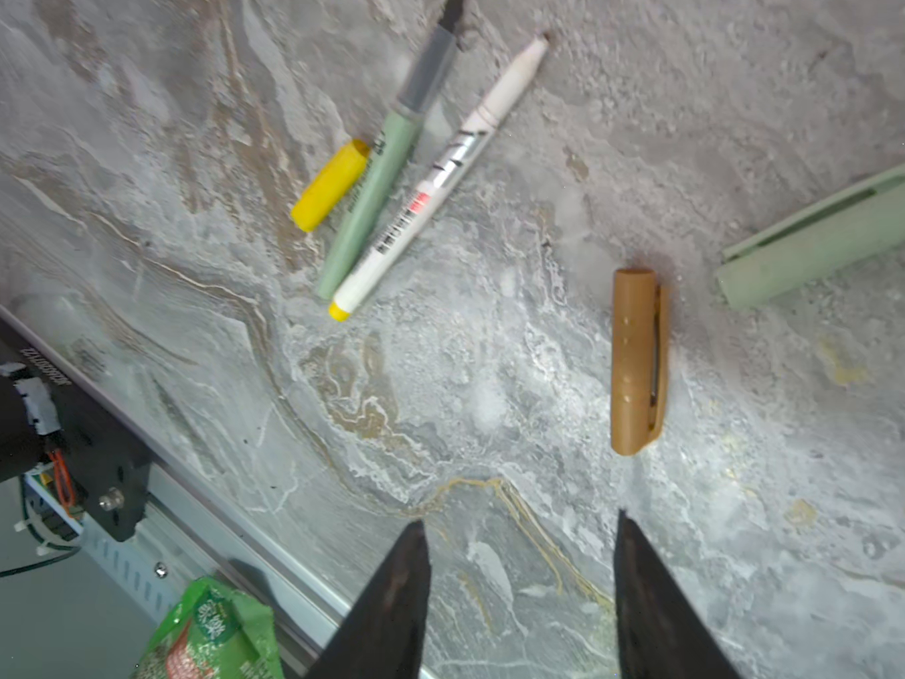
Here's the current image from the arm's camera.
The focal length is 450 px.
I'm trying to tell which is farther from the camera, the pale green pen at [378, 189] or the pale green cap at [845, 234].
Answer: My answer is the pale green pen.
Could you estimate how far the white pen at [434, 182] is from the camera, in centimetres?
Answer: Approximately 15.9 centimetres.
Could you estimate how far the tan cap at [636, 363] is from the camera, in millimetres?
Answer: It's 143 millimetres away.
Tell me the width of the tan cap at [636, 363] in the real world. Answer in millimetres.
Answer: About 17 millimetres across.
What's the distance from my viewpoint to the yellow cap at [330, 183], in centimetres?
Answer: Somewhere near 17.5 centimetres.
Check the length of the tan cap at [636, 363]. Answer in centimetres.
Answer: It measures roughly 5.7 centimetres.
